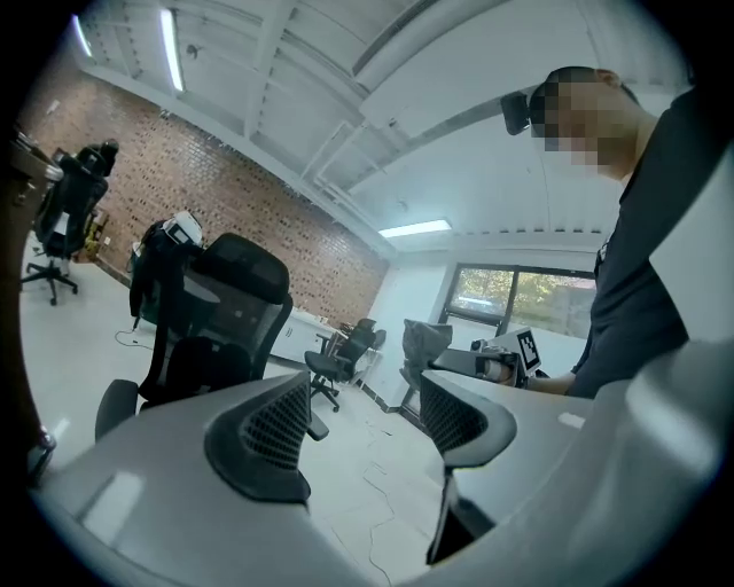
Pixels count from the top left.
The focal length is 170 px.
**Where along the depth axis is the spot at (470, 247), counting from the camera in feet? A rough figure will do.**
8 feet

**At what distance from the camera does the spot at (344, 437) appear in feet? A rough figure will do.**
5 feet

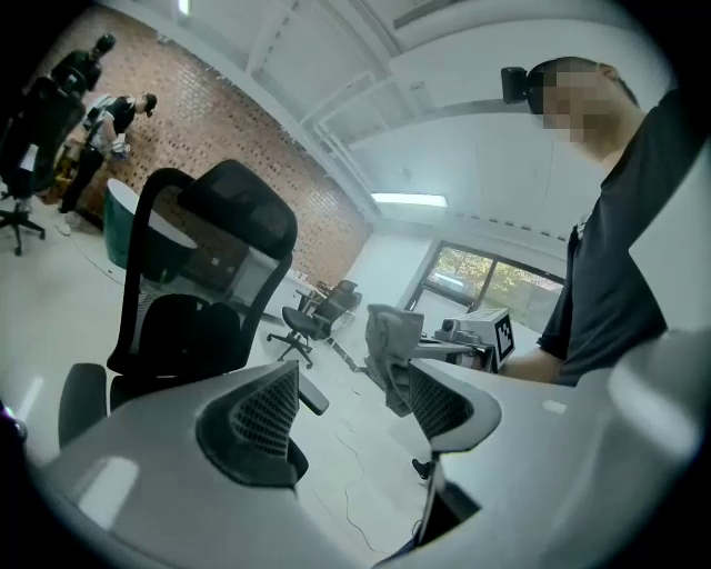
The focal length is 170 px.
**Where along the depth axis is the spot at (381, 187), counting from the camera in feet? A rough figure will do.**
9 feet

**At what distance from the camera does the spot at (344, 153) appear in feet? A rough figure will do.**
7 feet

